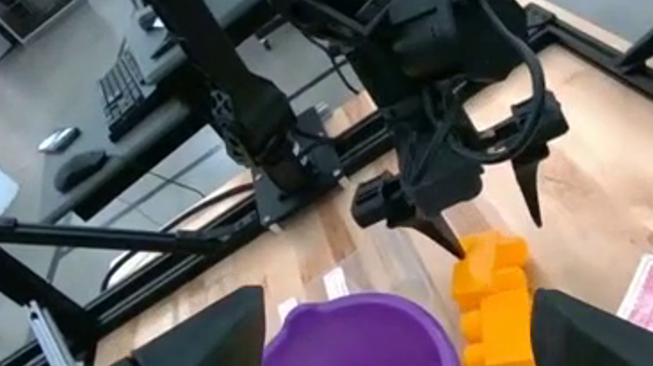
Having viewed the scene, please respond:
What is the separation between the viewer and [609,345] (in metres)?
0.08

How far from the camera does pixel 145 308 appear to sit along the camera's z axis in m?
0.79

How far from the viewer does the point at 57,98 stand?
4326 mm

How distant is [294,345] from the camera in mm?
399

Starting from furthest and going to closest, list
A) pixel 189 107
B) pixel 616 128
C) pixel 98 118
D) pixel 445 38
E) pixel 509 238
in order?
pixel 98 118 > pixel 189 107 > pixel 616 128 > pixel 509 238 > pixel 445 38

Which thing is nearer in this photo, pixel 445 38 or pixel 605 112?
pixel 445 38

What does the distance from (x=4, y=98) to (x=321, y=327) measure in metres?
5.53

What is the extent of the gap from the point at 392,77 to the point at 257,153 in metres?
0.32

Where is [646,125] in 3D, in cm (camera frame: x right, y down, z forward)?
(30.2, -5.4, 53.8)

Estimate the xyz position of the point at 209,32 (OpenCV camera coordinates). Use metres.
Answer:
(-0.121, -0.155, 0.616)

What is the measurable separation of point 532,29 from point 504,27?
1.293 feet

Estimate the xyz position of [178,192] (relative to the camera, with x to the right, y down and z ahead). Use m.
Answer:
(-0.716, 0.051, 2.860)

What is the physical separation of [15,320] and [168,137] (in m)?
2.24

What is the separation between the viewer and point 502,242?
1.626 ft

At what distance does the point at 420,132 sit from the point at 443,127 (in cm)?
2.4

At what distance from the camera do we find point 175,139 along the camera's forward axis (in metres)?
1.11

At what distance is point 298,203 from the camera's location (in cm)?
73.6

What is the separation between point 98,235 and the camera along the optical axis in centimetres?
73.0

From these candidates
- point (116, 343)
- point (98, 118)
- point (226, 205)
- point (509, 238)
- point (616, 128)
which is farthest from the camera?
point (98, 118)

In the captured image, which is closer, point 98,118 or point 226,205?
point 226,205

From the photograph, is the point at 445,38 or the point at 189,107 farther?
the point at 189,107

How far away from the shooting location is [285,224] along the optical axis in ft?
2.47

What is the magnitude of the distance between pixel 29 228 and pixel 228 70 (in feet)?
1.02
